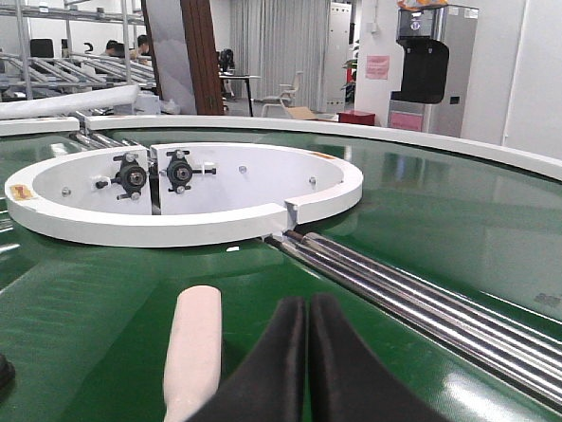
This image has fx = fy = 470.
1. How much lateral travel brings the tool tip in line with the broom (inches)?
2.9 inches left
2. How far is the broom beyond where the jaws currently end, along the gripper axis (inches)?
6.7 inches
